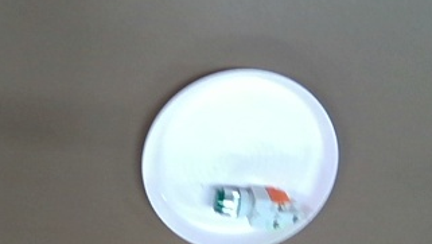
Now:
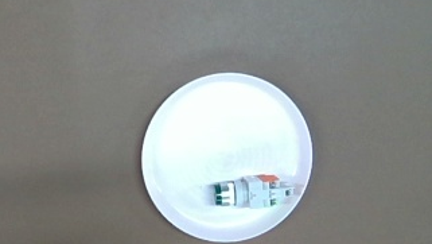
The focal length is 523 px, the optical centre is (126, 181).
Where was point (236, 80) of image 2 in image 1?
[273, 79]
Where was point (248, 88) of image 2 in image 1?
[283, 90]
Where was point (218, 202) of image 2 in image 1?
[218, 210]
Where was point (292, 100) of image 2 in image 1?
[328, 114]
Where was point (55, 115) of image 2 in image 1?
[56, 69]
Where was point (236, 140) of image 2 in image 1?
[254, 144]
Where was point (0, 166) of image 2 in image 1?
out of view
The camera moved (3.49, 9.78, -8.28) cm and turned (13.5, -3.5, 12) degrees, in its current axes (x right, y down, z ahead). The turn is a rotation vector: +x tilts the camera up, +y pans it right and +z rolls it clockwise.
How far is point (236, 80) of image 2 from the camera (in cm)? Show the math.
In image 1: (273, 79)
Lens distortion: small
Without the rotation = (273, 79) rotated by (-13.5, 3.5, -12) degrees = (292, 171)
Disparity in y = 171 − 80 = 91 px
Pixels from centre = 171 − 181 = -10 px
Depth = (focal length × move down − pixels from centre × move ahead) / disparity = (523 × 9.78 − (-10) × (-8.28)) / 91 = (5114.94 − 82.8) / 91 = 5032.14 / 91 = 55.3 cm
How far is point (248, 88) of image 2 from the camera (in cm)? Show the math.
In image 1: (283, 90)
Lens distortion: small
Without the rotation = (283, 90) rotated by (-13.5, 3.5, -12) degrees = (305, 179)
Disparity in y = 179 − 88 = 91 px
Pixels from centre = 179 − 181 = -2 px
Depth = (focal length × move down − pixels from centre × move ahead) / disparity = (523 × 9.78 − (-2) × (-8.28)) / 91 = (5114.94 − 16.56) / 91 = 5098.38 / 91 = 56.0 cm
